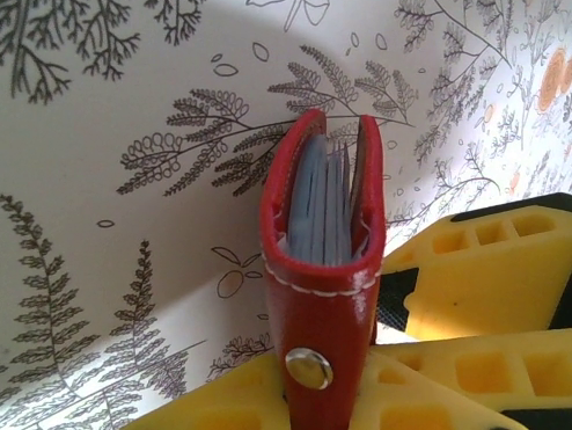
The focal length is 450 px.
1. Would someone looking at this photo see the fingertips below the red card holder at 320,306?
Yes.
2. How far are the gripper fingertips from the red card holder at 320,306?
My estimate: 1.8in.
